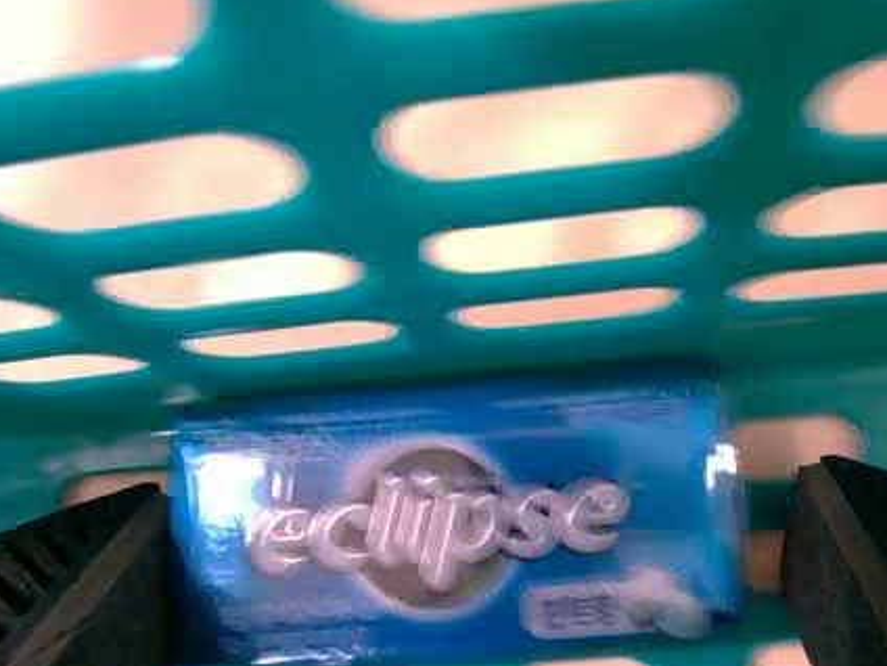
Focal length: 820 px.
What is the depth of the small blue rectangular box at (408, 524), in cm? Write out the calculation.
True size ≈ 7.5 cm
Opposite edges: (176, 542), (737, 499)
Size in pixels = √((737 - 176)² + (542 - 499)²) = 563 px
Depth = focal length × true size / size in pixels = 820 × 7.5 / 563 = 10.9 cm
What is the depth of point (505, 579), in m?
0.11
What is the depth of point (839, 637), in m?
0.10
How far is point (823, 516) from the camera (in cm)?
10.3
